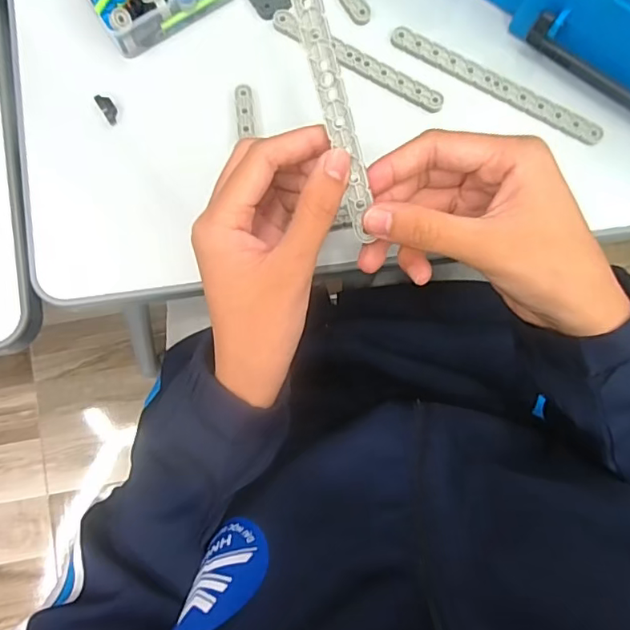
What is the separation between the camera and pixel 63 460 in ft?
2.963

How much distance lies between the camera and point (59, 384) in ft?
3.043

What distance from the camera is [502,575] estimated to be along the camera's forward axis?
0.861 ft

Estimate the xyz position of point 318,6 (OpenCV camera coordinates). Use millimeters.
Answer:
(1, -131, 229)

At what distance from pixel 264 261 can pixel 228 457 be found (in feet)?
0.335

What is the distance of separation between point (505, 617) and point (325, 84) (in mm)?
252

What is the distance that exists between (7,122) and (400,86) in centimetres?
25.7

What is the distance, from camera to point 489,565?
270mm

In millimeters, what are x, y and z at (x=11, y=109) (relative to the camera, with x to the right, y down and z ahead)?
(-200, -134, 341)

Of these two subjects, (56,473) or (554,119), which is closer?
(554,119)

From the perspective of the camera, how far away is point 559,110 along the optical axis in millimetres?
351

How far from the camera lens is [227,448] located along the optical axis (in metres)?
0.265

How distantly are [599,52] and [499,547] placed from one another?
29.4 centimetres

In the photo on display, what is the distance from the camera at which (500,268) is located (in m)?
0.243

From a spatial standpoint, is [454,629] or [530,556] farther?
[530,556]

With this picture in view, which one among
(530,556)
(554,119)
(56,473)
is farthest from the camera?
(56,473)

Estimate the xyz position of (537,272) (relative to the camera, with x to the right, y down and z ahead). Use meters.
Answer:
(0.098, -0.018, 0.241)

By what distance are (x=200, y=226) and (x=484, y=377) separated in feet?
0.919

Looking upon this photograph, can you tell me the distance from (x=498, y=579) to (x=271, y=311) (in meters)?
0.173

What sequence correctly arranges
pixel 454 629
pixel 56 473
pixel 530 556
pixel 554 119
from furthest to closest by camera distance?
pixel 56 473
pixel 554 119
pixel 530 556
pixel 454 629

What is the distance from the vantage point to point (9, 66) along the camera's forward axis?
346 millimetres

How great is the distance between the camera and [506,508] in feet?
0.980
